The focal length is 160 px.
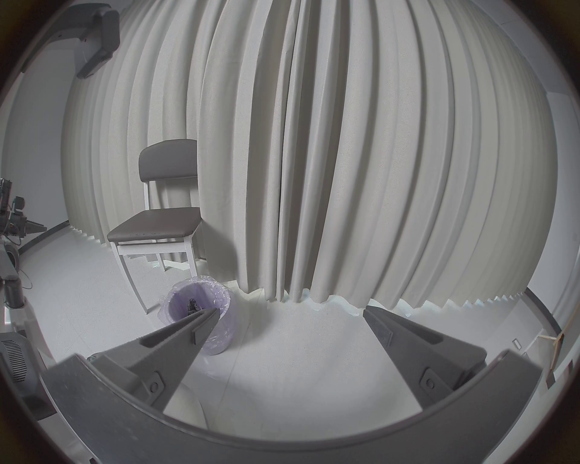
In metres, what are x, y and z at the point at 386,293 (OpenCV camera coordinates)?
(0.513, 0.324, 0.719)

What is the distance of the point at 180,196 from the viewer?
795 mm

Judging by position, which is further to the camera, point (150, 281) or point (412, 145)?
point (150, 281)

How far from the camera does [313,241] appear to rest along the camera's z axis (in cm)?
71.6

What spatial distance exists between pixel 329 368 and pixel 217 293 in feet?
1.739

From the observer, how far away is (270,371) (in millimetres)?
463

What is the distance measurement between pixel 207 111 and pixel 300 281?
0.858 meters

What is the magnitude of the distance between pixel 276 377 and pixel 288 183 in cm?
71.6

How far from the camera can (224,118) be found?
0.541 m

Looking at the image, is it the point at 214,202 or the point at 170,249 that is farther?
the point at 214,202

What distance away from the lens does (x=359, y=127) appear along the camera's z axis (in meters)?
0.484

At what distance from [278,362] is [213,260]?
582mm

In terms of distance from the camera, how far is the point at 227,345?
491 mm

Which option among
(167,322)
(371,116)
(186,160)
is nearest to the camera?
(167,322)

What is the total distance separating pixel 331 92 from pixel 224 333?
91.5 centimetres

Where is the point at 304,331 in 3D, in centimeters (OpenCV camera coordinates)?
(6.7, 45.7, 64.7)

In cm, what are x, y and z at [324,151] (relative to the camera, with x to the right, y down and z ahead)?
(12.6, -29.5, 52.8)

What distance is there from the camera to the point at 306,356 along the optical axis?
1.746 ft

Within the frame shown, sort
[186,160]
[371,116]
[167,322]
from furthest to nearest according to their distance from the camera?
[186,160] > [371,116] > [167,322]

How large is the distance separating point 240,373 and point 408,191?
93.7cm

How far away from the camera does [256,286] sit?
32.57 inches

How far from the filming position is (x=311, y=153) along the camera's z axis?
0.524 m

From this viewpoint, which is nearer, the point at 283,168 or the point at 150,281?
the point at 283,168
